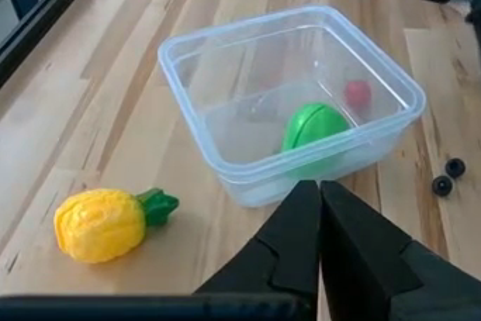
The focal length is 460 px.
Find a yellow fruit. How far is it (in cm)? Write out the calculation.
Location: (101, 224)
Edge pixels: (54, 226), (162, 226)
Apparent size = 162 - 54 = 108 px
Physical size ≈ 7.1 cm
Distance from the camera = focal length * physical size / apparent size = 460 * 7.1 / 108 = 30.2 cm
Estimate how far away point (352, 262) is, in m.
0.074
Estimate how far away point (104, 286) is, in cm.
29.7
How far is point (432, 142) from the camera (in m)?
0.393
